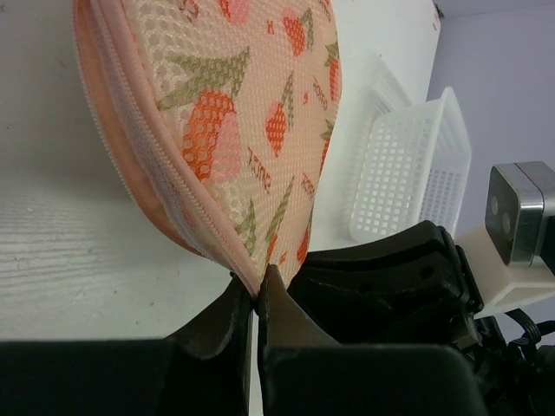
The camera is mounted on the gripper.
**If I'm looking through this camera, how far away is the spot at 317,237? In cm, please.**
43.9 cm

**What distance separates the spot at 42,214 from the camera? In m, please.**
0.180 m

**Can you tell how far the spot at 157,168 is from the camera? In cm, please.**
9.6 cm

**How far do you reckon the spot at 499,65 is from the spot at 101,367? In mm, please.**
876 mm

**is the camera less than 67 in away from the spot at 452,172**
yes

